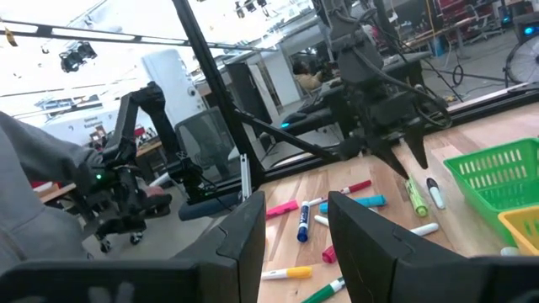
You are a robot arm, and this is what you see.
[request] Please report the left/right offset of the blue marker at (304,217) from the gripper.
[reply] 51 millimetres to the right.
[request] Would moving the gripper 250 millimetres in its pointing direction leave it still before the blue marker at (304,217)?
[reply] Yes.
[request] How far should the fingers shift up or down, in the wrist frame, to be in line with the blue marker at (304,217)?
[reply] 232 millimetres down.
